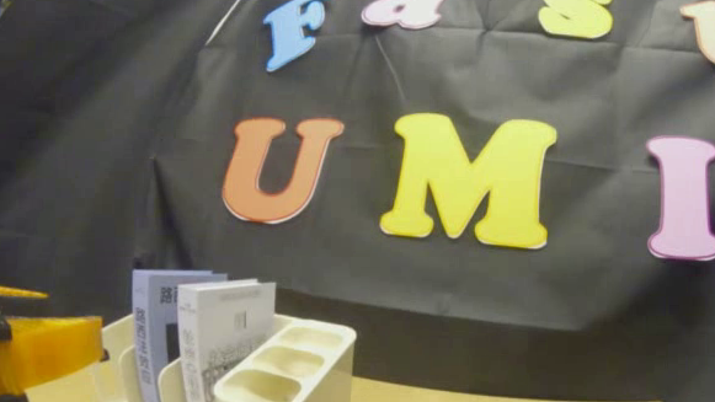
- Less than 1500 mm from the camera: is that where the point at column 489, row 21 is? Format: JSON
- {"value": true}
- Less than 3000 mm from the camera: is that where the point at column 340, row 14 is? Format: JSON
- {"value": true}
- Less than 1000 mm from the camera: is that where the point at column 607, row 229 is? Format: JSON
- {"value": true}
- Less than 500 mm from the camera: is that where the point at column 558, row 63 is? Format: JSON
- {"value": false}
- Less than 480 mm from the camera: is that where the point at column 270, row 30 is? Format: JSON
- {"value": false}
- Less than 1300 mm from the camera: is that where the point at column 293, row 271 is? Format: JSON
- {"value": true}
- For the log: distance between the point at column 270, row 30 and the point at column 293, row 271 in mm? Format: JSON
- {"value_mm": 849}
